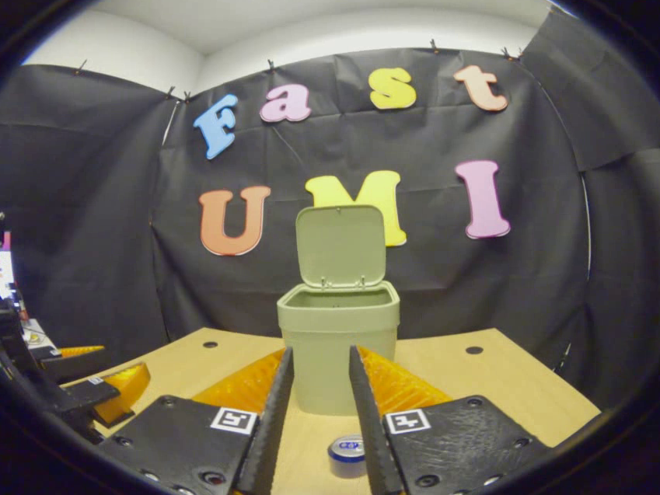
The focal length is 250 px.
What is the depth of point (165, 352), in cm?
64.5
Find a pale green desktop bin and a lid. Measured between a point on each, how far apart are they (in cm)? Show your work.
Pale green desktop bin: pixel (338, 311), depth ≈ 36.0 cm
Lid: pixel (338, 231), depth ≈ 53.4 cm
Gap in the image plane ≈ 14.4 cm
Depth gap = 53.4 - 36.0 = 17.4 cm
Straight-line distance = √(gap in the image plane² + depth gap²) = √(14.4² + 17.4²) = 22.6 cm
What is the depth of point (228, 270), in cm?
91.8
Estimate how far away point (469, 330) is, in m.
0.748
